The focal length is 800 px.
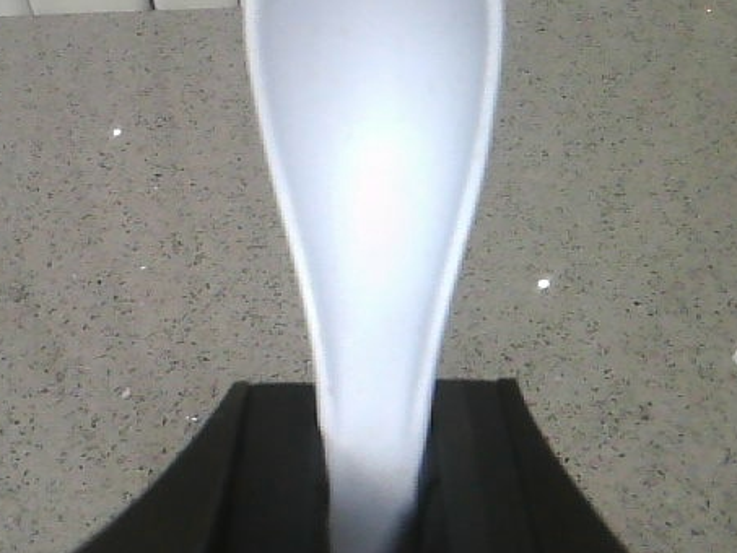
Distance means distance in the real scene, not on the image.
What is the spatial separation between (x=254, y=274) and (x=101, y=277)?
0.080 metres

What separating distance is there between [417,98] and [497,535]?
56 millimetres

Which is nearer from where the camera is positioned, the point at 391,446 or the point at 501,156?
the point at 391,446

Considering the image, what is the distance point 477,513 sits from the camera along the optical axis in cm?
8.6

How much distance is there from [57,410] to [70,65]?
0.252 m

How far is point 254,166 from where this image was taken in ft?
1.569

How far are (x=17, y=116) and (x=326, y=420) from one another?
46.2 cm

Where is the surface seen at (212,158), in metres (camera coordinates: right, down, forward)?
(-0.094, -0.071, 0.481)

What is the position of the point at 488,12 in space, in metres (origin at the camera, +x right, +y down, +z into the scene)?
(0.015, -0.033, 0.101)

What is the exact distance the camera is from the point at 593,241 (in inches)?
17.75

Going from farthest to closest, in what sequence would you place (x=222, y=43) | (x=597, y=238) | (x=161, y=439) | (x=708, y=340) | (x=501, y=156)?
(x=222, y=43)
(x=501, y=156)
(x=597, y=238)
(x=708, y=340)
(x=161, y=439)

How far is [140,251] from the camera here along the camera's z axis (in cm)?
43.8

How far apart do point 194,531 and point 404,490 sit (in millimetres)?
32

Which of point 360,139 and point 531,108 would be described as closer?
point 360,139

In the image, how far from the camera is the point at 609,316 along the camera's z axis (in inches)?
16.60

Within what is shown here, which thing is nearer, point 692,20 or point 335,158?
point 335,158

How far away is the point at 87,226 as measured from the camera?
447 millimetres

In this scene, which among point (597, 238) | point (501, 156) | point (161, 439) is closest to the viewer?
point (161, 439)

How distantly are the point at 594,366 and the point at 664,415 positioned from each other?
0.126ft

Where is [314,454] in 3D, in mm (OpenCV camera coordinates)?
(-6, 21, 97)

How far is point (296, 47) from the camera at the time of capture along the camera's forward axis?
10.4cm

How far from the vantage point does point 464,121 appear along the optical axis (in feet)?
0.344

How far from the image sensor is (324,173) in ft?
0.346
